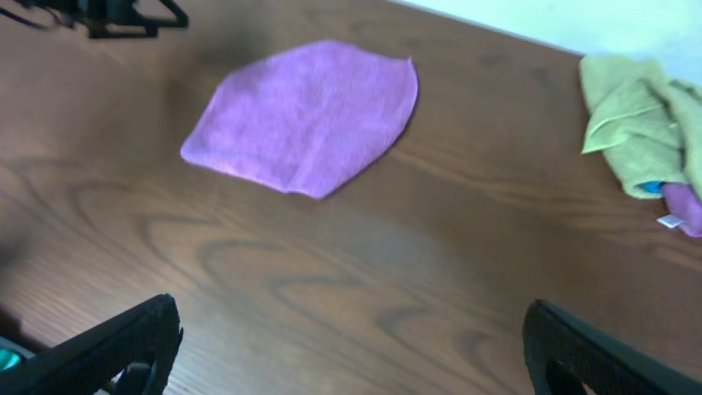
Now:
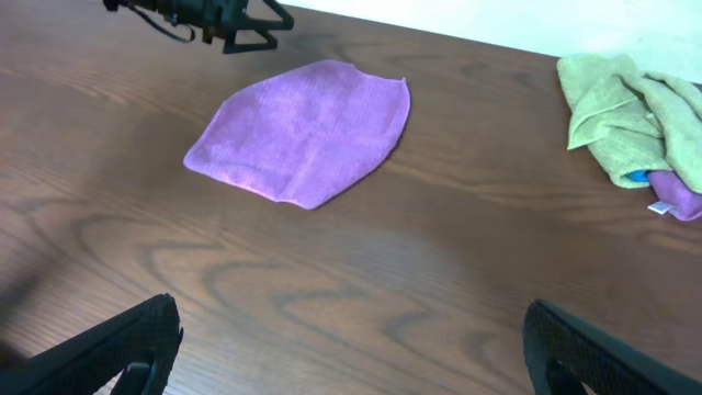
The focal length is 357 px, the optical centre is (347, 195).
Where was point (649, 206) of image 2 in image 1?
[659, 219]
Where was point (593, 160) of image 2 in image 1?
[607, 167]
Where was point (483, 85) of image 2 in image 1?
[501, 77]
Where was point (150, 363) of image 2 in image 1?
on the gripper
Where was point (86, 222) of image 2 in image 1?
[82, 187]
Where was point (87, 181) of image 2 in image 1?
[85, 145]
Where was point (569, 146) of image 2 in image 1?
[584, 150]
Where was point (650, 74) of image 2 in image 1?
[678, 81]
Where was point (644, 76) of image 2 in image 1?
[671, 83]
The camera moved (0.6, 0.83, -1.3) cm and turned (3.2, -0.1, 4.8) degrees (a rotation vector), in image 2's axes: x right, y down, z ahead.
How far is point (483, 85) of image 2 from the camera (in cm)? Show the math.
In image 1: (501, 77)
Lens distortion: small
Corrected for the turn = (501, 77) rotated by (-3.2, 0.1, -4.8) degrees = (490, 86)
Parallax in x = 490 − 483 = 7 px, too small to triangulate
Depth by eye ≈ 61.5 cm
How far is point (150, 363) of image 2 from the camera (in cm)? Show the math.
In image 1: it moves with the camera, so can't triangulate
Depth by eye ≈ 8.4 cm
